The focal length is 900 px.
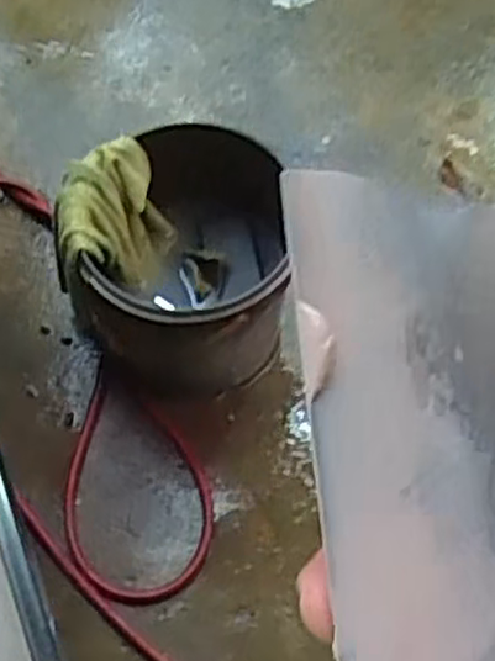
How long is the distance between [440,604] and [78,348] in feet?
2.97

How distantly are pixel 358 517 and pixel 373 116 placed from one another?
1.13 meters

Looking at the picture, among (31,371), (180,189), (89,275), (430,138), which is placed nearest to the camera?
(89,275)

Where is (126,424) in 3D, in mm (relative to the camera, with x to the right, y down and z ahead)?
(-138, 107, 1012)

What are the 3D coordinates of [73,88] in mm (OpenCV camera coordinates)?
(-256, -355, 1320)

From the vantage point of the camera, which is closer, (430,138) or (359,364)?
(359,364)

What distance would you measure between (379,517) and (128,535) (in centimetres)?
82.6

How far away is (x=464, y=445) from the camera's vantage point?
0.662 feet

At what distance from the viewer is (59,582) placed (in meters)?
0.94

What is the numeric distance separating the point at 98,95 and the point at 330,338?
1.21 meters

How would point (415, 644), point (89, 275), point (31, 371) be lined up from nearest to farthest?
point (415, 644) < point (89, 275) < point (31, 371)

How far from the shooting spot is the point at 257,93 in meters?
1.26

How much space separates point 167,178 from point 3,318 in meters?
0.28

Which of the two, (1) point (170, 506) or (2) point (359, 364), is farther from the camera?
(1) point (170, 506)

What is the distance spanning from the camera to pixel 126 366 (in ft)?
3.26

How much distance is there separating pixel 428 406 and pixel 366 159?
3.560ft

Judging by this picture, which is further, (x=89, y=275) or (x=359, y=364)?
(x=89, y=275)

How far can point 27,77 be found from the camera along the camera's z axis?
4.299ft

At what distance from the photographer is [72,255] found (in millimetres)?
869

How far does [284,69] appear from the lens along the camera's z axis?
128.9cm

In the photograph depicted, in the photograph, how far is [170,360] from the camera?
998 mm

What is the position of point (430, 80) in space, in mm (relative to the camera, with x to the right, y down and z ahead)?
(255, -351, 1307)

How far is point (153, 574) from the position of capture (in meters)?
0.96
